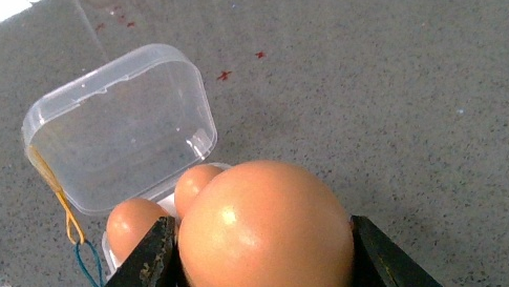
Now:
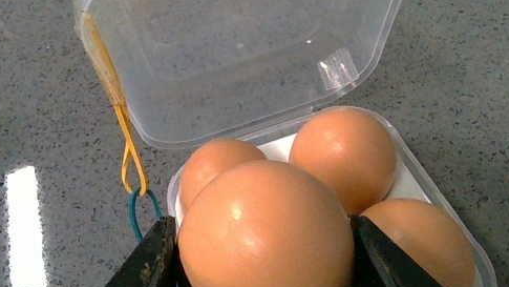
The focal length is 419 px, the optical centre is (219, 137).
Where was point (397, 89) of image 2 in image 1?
[257, 144]
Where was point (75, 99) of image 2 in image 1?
[35, 199]
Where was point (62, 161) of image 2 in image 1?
[32, 245]
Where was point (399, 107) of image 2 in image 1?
[258, 156]
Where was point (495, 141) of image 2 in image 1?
[318, 165]
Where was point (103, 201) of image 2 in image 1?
[65, 265]
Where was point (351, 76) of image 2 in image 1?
[206, 145]
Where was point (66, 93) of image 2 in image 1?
[29, 196]
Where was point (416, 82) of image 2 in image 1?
[269, 137]
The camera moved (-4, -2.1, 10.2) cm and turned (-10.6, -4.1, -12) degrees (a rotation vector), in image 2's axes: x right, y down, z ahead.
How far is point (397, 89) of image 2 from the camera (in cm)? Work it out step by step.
In image 1: (257, 144)
Lens distortion: small
Without the rotation = (257, 144) rotated by (10.6, 4.1, 12) degrees = (294, 77)
Parallax in x = 294 − 397 = -103 px
Pixels from centre = 294 − 219 = 75 px
Depth = (focal length × move right − pixels from centre × move ahead) / parallax = (419 × (-4) − 75 × 10.2) / (-103) = (-1676 − 765) / (-103) = -2441 / (-103) = 23.7 cm
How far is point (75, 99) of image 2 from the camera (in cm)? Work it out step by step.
In image 1: (35, 199)
Lens distortion: small
Without the rotation = (35, 199) rotated by (10.6, 4.1, 12) degrees = (69, 86)
Parallax in y = 86 − 99 = -13 px
Pixels from centre = 86 − 137 = -51 px
Depth = (focal length × move down − pixels from centre × move ahead) / parallax = (419 × (-2.1) − (-51) × 10.2) / (-13) = (-879.9 − (-520.2)) / (-13) = -359.7 / (-13) = 27.7 cm
